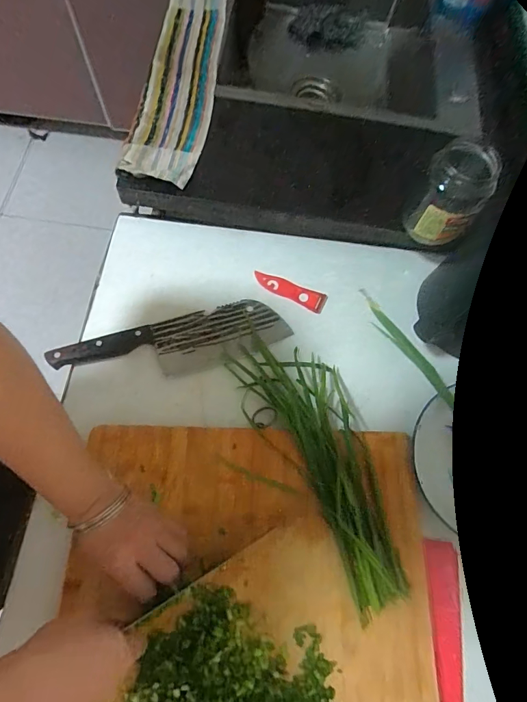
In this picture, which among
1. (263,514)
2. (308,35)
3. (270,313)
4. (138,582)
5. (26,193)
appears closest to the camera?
(138,582)

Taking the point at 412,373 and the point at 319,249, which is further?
the point at 319,249

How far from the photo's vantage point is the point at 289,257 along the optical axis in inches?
23.41

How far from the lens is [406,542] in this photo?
44.1 centimetres

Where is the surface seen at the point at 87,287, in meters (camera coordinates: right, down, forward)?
(-0.595, -0.216, 1.375)

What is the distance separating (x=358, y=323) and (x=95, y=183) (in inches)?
53.25

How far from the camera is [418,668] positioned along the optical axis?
15.30 inches

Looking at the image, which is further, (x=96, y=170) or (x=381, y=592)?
(x=96, y=170)

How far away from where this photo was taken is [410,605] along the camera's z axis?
16.09 inches

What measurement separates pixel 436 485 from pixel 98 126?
166.0 centimetres

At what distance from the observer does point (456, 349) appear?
1.780ft

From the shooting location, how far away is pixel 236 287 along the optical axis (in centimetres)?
57.0

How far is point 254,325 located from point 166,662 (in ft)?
1.222

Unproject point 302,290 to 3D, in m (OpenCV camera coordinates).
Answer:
(0.055, -0.085, 0.571)

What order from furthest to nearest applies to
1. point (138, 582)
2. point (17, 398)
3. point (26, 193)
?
point (26, 193) → point (138, 582) → point (17, 398)

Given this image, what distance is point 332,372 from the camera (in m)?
0.526

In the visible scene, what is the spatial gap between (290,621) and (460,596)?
19.1 cm

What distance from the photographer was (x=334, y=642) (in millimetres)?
401

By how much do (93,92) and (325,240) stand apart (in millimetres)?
1288

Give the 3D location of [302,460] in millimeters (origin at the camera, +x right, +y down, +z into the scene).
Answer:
(44, 124, 463)

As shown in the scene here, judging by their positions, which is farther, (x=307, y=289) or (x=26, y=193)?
(x=26, y=193)

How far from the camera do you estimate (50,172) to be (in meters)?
1.509

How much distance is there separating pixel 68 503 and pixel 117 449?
0.291 ft
